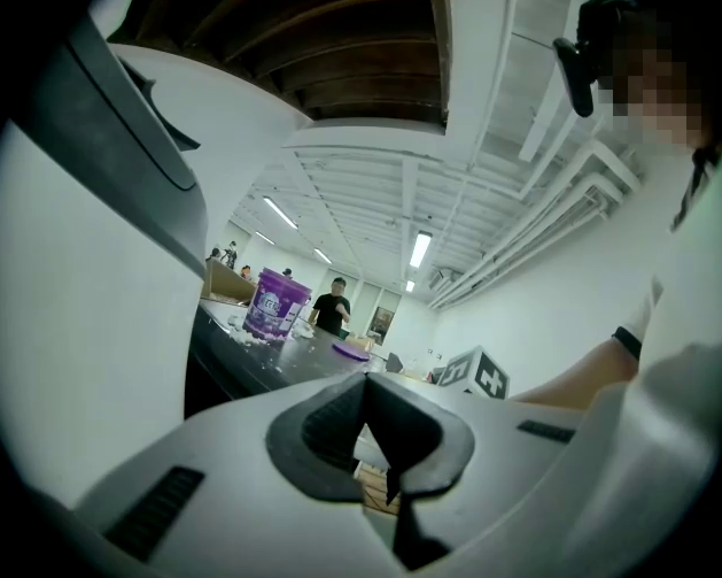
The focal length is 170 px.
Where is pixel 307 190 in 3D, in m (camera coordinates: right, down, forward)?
(-0.912, -1.662, 2.622)

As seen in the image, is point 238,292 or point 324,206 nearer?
point 238,292

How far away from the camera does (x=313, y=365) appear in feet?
1.25

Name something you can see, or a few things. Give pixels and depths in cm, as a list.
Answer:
- purple detergent tub (277, 306): 42.8 cm

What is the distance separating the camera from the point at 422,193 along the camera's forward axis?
6.154 ft

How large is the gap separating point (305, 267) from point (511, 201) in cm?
458.4

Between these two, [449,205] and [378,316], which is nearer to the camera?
[449,205]

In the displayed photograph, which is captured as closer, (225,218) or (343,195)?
(225,218)

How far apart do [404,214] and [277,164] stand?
2.15 meters

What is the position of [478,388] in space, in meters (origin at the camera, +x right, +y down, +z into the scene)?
(0.112, 0.097, 0.133)

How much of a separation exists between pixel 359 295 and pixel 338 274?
84.6cm

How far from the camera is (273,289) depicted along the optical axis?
1.393ft

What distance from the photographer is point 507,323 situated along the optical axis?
1.71 m

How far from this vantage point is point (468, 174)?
107.5 cm

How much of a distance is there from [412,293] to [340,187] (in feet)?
10.27

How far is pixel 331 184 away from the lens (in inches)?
94.59

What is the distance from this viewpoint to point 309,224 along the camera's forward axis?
3749 mm

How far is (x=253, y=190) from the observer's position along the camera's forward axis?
317.9 cm
